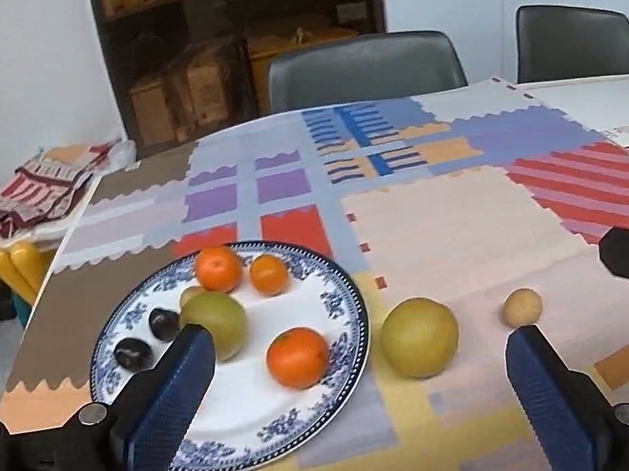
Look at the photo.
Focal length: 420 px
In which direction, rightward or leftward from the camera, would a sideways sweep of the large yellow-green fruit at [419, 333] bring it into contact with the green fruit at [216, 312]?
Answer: Leftward.
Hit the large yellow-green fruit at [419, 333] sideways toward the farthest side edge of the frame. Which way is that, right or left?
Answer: Left.
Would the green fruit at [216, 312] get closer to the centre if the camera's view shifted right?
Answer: No.
